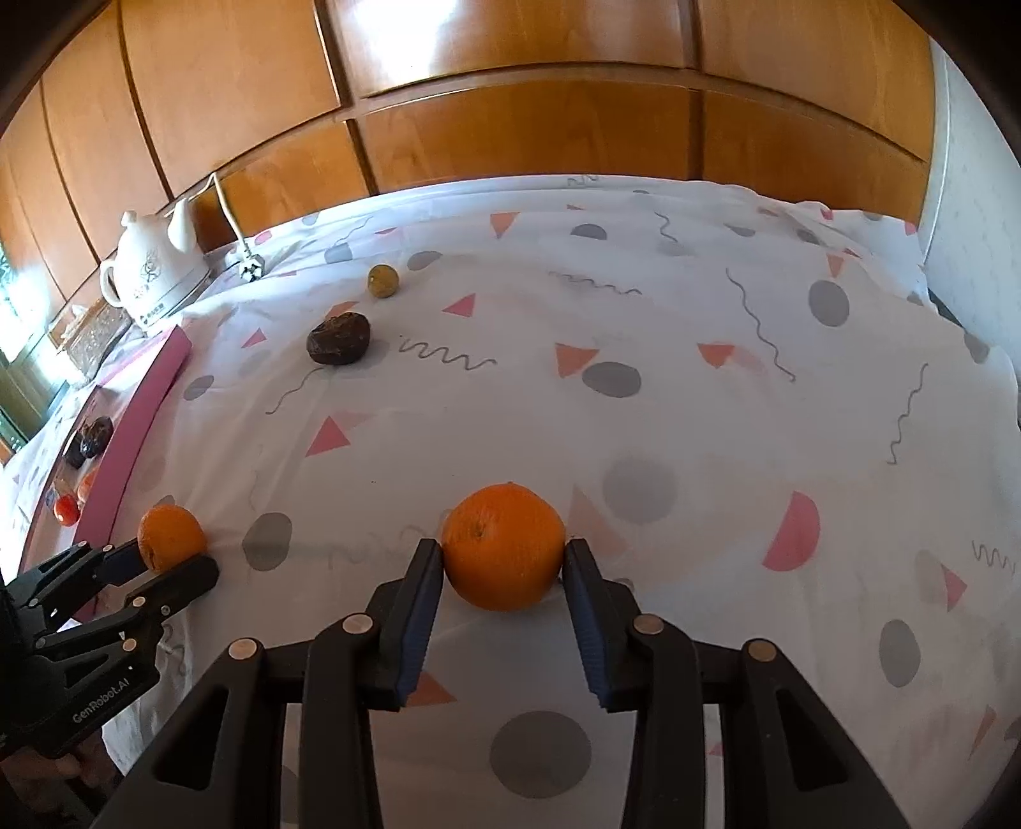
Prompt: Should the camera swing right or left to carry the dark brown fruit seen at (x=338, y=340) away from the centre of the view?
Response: Right.

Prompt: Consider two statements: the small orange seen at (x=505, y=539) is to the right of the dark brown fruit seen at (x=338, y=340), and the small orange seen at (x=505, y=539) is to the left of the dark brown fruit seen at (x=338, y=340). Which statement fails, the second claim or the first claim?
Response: The second claim.

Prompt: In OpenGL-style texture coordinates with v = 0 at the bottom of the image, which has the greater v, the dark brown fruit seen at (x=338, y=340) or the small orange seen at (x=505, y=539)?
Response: The dark brown fruit.

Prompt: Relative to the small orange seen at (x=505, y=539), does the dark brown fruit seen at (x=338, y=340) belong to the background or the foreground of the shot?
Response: The background.

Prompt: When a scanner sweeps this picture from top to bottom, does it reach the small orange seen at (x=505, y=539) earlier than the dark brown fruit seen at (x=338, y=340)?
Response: No.

